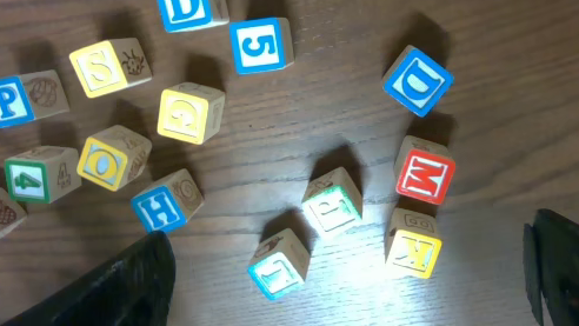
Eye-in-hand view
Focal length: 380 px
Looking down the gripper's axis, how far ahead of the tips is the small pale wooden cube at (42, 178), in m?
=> 0.141 metres
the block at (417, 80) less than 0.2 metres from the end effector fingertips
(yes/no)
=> yes
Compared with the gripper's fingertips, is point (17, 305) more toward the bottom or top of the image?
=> bottom
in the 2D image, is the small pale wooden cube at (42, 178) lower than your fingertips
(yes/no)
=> no
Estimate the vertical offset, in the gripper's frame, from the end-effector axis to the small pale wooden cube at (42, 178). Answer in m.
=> down by 0.076 metres
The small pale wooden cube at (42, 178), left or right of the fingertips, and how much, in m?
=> left by 0.201 metres
